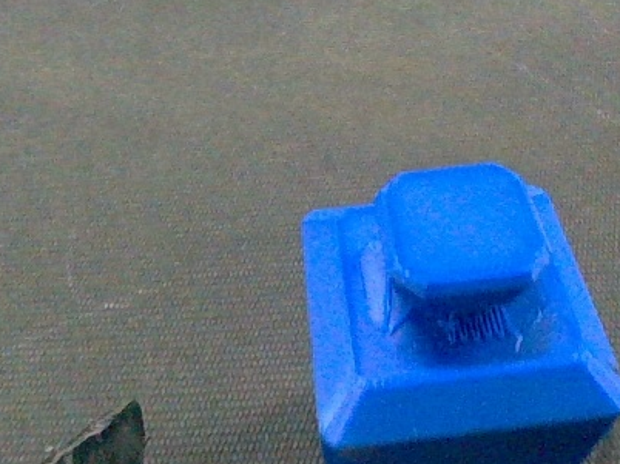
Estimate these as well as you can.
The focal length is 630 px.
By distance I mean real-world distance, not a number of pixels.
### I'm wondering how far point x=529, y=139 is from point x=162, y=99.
5.7 in

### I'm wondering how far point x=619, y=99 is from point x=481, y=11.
3.3 in

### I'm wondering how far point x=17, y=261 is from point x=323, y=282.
5.9 in

